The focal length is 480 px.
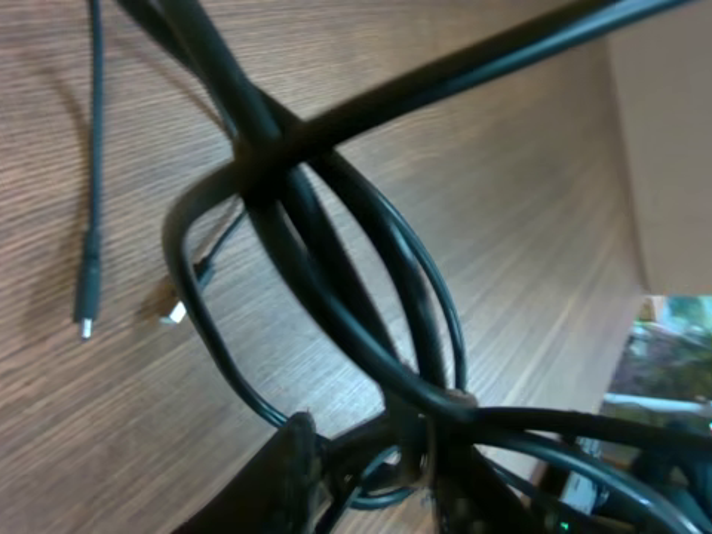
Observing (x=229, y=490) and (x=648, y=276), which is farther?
(x=648, y=276)

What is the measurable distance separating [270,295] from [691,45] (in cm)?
70.5

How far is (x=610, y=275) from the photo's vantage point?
663mm

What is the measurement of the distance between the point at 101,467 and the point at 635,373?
2.655 meters

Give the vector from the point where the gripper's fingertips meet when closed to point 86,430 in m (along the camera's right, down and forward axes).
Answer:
(-0.107, 0.029, 0.094)

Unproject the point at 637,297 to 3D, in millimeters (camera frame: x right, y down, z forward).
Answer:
(458, 49, 757)

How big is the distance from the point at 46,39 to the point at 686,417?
2.515m

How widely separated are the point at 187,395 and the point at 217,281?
0.174ft

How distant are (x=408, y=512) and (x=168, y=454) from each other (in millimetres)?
186

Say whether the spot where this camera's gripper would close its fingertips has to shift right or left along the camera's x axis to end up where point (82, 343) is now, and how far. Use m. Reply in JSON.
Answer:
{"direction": "left", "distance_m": 0.108}

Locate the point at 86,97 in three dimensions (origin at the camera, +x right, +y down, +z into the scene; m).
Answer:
(-0.105, -0.067, 0.192)

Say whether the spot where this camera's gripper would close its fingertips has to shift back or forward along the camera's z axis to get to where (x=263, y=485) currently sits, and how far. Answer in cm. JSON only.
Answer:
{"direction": "back", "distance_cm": 3.0}

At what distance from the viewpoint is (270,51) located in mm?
256

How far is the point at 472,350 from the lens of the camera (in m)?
0.391

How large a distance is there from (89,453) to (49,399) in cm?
2.6

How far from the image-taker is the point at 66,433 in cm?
18.4

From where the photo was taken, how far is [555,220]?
0.523 meters

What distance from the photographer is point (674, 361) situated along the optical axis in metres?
2.230

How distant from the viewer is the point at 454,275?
0.374 meters

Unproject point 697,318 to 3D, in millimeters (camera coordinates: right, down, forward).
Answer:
(1662, 248, 2239)

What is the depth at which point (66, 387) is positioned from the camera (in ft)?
0.604

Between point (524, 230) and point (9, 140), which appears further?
point (524, 230)

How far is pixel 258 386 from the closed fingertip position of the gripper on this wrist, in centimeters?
16.0

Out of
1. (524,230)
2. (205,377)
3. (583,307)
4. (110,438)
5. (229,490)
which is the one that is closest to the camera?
(229,490)

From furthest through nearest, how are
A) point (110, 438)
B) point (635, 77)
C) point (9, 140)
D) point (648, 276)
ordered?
point (648, 276)
point (635, 77)
point (110, 438)
point (9, 140)

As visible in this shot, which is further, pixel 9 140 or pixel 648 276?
pixel 648 276

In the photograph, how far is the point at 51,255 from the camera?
182 millimetres
